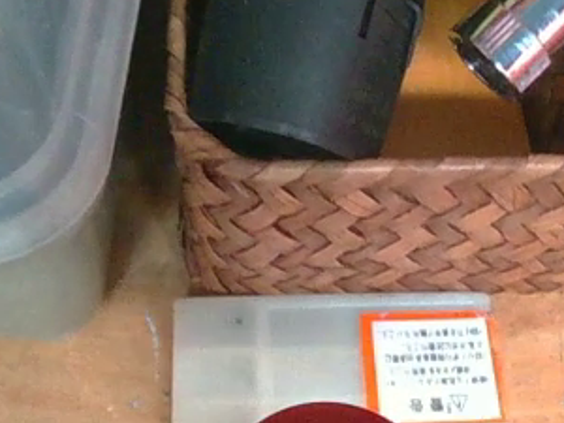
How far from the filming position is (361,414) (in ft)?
0.297

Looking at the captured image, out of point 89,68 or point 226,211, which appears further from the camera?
point 226,211

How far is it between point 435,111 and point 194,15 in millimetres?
79

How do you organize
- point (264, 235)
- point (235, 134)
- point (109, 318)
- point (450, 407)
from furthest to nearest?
point (109, 318), point (450, 407), point (264, 235), point (235, 134)

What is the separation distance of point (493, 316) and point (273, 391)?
0.071 meters

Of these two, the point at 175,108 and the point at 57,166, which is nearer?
the point at 57,166

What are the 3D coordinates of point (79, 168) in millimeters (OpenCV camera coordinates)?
(-34, -7, 126)

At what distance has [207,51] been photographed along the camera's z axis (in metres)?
0.162

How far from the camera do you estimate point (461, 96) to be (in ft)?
0.737

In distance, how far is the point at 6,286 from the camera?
157mm

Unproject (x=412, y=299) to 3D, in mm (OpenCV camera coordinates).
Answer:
(40, 27, 222)

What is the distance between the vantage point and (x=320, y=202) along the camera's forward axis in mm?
172

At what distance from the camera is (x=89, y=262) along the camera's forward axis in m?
0.176

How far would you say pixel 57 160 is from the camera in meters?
0.123

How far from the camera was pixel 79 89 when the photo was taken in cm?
13.1

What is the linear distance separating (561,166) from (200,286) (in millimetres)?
112

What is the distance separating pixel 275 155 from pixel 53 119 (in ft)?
0.175

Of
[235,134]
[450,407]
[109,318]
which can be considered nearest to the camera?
[235,134]

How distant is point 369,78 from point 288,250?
0.055m

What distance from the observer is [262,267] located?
0.202m

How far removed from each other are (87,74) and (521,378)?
0.169m

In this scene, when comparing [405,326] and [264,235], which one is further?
[405,326]

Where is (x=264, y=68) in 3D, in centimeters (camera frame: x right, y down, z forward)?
(-0.4, -3.0, 15.4)
